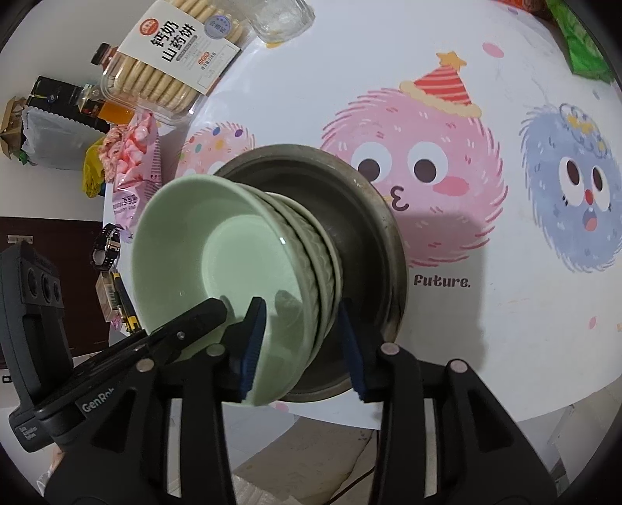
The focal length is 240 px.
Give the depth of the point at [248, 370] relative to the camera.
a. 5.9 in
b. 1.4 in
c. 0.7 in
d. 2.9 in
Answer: d
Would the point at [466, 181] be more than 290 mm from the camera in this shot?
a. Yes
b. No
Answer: b
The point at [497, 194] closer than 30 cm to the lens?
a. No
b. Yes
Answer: b
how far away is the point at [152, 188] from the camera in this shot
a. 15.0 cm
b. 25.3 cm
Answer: b
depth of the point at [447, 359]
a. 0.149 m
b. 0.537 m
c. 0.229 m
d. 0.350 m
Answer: a
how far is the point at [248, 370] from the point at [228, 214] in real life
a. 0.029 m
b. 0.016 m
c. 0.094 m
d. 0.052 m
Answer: c
